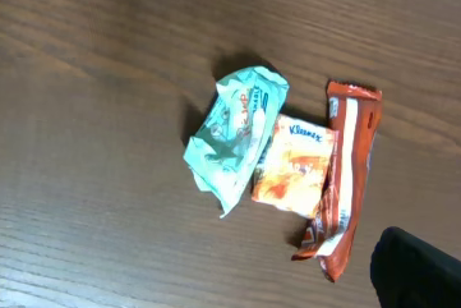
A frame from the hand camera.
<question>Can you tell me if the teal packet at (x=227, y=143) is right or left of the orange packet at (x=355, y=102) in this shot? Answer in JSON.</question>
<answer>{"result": "left"}</answer>
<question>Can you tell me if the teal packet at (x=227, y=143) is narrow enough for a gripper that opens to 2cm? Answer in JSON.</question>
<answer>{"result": false}</answer>
